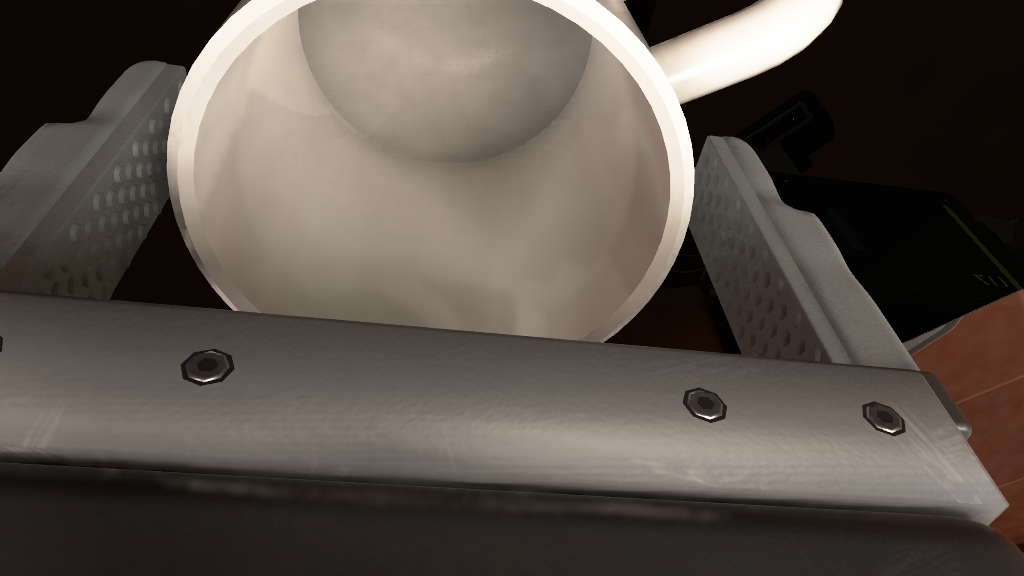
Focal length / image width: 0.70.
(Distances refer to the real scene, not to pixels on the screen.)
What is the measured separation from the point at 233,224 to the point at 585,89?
0.100 metres

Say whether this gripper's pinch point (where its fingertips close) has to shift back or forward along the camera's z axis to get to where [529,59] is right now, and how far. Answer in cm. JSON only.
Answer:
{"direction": "forward", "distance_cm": 3.3}

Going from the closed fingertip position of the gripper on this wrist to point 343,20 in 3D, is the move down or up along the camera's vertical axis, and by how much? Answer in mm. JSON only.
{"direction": "up", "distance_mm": 36}

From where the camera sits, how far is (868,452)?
75 millimetres

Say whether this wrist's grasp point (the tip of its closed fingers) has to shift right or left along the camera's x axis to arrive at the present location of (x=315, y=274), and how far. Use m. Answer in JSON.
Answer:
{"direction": "left", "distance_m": 0.030}

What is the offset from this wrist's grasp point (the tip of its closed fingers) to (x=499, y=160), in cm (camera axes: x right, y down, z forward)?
(0.9, -0.5, 4.9)

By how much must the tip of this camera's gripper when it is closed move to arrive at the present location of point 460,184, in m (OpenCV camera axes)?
(-0.002, 0.003, 0.044)

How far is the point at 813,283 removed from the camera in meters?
0.120

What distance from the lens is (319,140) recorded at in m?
0.185

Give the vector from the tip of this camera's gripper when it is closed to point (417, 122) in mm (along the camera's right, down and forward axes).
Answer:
(-14, -14, 44)

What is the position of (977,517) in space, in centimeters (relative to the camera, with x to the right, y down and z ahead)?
(4.7, 2.3, 7.4)

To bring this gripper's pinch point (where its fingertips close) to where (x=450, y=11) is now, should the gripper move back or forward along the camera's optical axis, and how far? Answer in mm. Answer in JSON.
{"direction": "forward", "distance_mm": 24}

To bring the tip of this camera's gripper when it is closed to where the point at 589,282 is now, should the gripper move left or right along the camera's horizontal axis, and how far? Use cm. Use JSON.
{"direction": "right", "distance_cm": 2.9}

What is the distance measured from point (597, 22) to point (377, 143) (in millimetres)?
117

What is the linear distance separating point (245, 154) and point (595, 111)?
8.4cm

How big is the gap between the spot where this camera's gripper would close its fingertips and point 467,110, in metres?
0.046

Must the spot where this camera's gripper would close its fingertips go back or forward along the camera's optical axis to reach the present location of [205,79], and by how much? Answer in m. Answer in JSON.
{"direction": "back", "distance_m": 0.055}

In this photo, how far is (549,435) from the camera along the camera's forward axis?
0.070 meters

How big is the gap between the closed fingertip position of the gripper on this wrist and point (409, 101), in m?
0.047

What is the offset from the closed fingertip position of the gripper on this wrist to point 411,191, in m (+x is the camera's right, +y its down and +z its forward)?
(-0.015, 0.006, 0.038)
